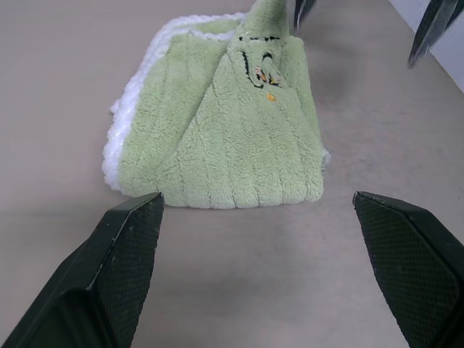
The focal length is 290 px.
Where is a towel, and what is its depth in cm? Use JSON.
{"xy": [214, 130], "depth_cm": 16.2}
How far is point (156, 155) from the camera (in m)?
0.159
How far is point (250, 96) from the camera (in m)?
0.174
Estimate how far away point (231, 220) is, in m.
0.163
